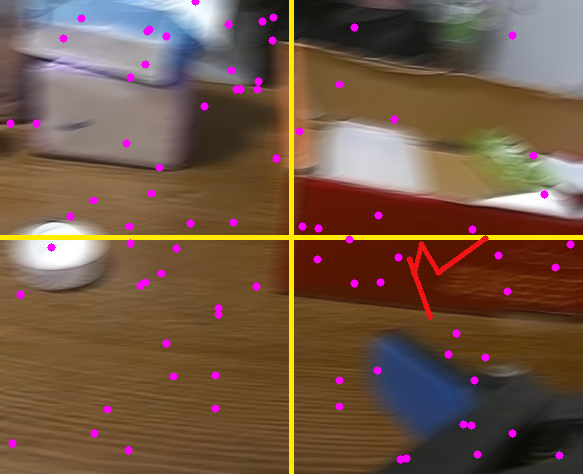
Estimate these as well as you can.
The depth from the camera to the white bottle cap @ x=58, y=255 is 11.3 inches.
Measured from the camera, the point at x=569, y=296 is 12.7 inches away.
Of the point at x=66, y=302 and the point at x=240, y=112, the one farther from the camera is the point at x=240, y=112.
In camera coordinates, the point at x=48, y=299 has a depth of 11.0 inches.
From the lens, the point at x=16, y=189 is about 13.9 inches away.
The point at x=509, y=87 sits 19.2 inches from the camera.
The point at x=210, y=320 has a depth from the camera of 11.5 inches.
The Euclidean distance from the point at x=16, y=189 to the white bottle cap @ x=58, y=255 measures 3.7 inches.
